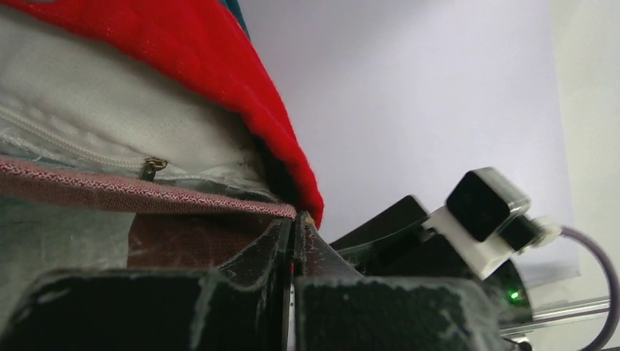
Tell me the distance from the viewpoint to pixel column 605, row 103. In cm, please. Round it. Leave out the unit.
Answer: 78
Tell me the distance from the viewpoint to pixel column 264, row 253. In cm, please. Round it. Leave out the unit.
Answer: 9
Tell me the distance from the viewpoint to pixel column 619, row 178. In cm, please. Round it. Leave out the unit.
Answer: 81
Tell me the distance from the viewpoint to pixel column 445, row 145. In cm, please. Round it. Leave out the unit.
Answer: 76
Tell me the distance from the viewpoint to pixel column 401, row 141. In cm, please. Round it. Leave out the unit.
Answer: 75
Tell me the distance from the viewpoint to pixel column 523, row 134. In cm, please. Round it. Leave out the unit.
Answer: 76
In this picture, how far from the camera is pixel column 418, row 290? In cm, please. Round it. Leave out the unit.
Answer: 3
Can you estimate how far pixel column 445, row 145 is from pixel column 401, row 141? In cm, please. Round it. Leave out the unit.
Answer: 11
